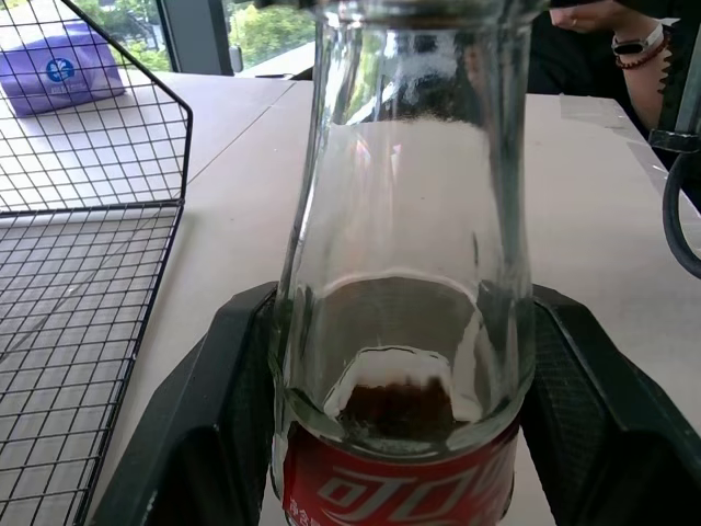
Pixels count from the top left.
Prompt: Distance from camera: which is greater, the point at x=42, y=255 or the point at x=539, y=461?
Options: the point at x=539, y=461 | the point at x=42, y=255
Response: the point at x=42, y=255

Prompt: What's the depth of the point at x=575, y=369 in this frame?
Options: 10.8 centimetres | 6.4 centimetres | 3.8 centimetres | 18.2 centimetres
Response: 6.4 centimetres

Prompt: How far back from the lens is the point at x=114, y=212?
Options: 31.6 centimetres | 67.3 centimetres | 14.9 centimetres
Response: 31.6 centimetres

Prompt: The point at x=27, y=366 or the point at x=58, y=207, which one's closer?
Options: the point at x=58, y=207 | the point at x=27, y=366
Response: the point at x=27, y=366

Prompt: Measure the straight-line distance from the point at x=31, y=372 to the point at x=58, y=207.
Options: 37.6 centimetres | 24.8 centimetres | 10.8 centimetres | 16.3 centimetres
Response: 16.3 centimetres

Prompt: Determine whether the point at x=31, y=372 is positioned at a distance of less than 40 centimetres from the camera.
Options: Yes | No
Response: Yes

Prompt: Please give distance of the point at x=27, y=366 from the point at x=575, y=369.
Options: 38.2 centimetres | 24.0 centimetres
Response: 24.0 centimetres

